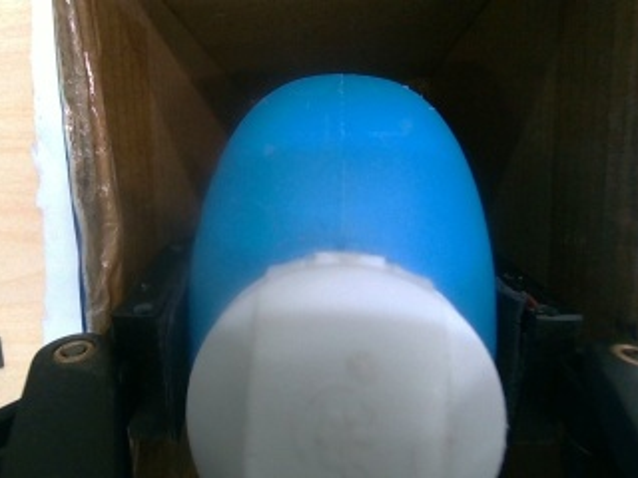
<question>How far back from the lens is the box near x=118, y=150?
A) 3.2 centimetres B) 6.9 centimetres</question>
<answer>B</answer>
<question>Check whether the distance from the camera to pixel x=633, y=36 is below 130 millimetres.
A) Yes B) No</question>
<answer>A</answer>
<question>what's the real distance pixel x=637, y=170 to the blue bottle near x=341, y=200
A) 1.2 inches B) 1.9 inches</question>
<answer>B</answer>
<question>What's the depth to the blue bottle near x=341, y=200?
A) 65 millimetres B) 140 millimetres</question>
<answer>A</answer>
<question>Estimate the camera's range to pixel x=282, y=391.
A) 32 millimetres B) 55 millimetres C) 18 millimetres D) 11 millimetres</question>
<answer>B</answer>
